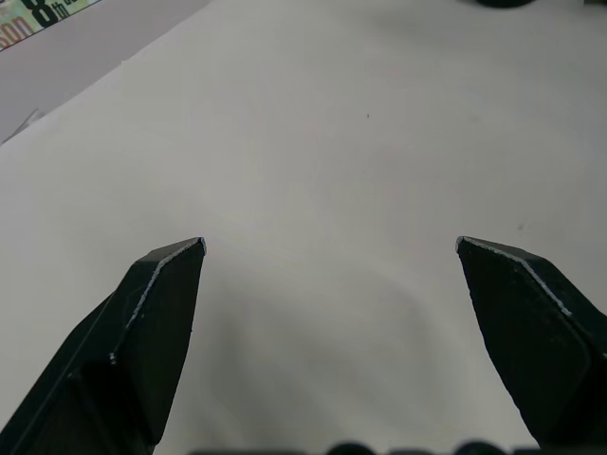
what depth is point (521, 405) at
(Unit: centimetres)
7.3cm
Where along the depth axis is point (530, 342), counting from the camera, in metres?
0.070m
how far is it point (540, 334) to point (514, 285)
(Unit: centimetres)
1.1cm
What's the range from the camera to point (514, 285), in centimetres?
7.5cm
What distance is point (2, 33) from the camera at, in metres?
0.358m
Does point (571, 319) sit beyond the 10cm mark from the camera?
no
